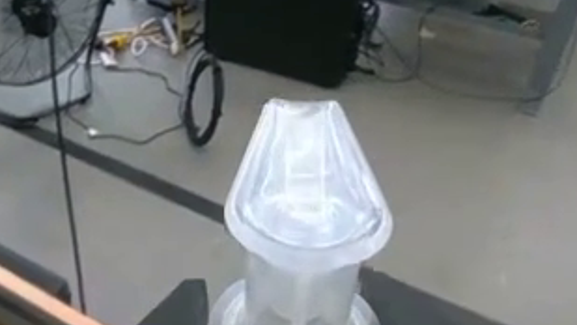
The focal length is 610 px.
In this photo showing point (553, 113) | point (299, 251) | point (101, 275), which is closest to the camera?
point (299, 251)

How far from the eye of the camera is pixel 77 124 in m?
2.060

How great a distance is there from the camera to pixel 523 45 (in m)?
2.980

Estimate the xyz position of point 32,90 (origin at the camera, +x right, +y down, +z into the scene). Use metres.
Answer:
(-0.959, -0.270, 2.183)

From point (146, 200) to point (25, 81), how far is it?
2.227ft

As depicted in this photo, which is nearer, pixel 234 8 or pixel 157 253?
pixel 157 253

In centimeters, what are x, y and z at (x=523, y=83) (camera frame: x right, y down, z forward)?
(96.8, -32.5, 266.5)

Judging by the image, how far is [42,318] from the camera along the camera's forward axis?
13.04 inches

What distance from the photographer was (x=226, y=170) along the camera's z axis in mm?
1927

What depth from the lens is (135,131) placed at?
6.741 feet

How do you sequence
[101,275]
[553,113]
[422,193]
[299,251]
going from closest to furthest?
1. [299,251]
2. [101,275]
3. [422,193]
4. [553,113]

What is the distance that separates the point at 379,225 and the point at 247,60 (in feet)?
7.957

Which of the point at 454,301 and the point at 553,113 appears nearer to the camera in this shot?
the point at 454,301

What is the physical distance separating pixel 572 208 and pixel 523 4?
1.026 m

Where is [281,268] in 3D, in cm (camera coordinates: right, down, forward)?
(-0.1, 1.3, 7.5)

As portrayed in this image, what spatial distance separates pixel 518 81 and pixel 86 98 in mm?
1772

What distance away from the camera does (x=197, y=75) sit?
6.762ft

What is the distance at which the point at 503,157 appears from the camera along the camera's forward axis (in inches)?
85.49

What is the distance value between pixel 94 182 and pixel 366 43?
1.368 m

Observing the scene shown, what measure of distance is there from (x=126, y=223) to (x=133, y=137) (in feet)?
1.479

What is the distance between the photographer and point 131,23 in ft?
8.981

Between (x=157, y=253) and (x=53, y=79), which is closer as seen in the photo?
(x=157, y=253)

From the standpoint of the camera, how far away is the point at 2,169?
5.904 ft
